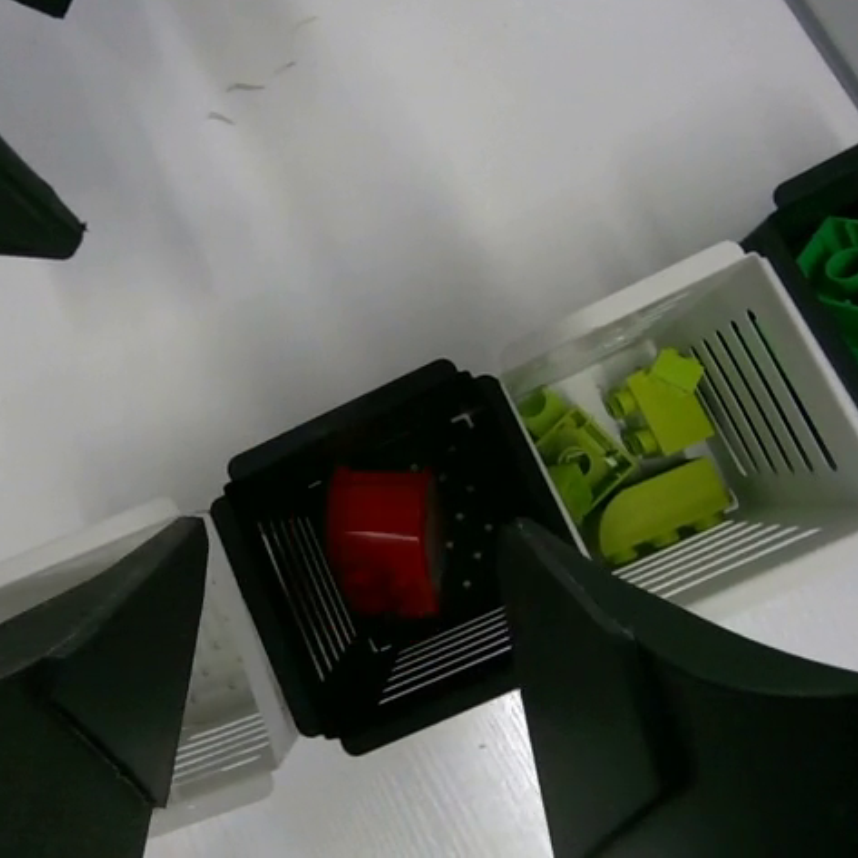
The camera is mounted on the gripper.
Verify: TCP axis passes within 4 centimeters of the black bin located at (316, 443). Yep
How far the fingers are from the white bin located at (759, 394)? The Euclidean distance from the gripper fingertips to the white bin located at (759, 394) is 14.3 centimeters.
distance gripper fingertips→the red brick? From the fingertips, the distance to the red brick comes to 7.1 centimeters.
